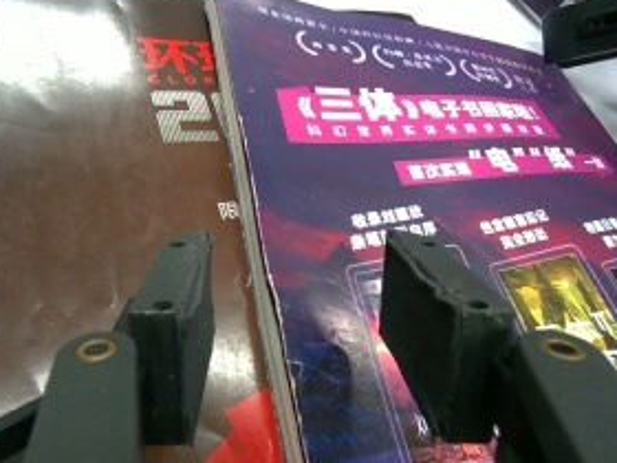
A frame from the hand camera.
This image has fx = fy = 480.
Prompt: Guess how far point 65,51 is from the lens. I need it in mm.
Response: 148 mm

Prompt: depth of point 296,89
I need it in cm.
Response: 16.7 cm

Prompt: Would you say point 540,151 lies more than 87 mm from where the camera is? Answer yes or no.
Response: yes

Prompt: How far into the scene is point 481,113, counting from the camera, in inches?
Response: 8.0 in

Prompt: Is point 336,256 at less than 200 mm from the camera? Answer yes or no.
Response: yes

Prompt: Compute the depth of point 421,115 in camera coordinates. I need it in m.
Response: 0.187 m

